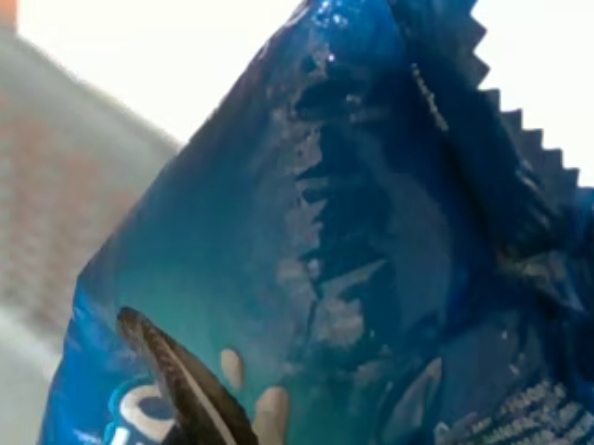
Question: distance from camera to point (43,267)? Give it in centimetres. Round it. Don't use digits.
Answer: Forty-three centimetres.

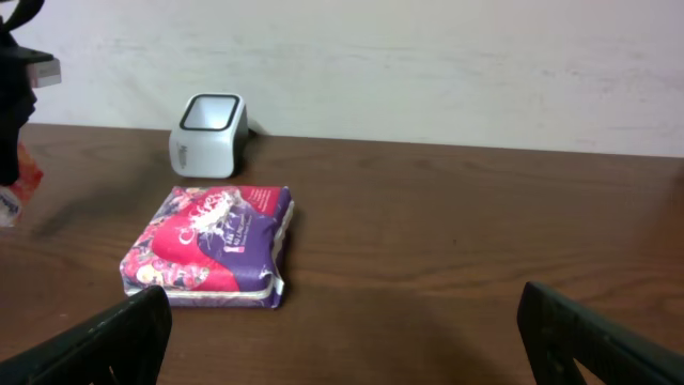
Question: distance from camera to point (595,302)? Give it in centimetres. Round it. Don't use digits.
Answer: Thirty centimetres.

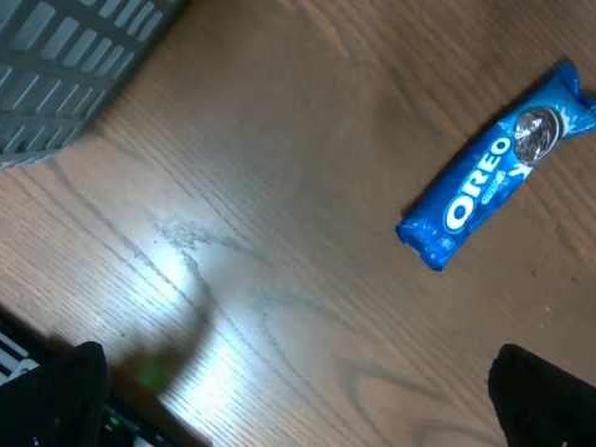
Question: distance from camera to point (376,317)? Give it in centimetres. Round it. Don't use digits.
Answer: Thirty-eight centimetres.

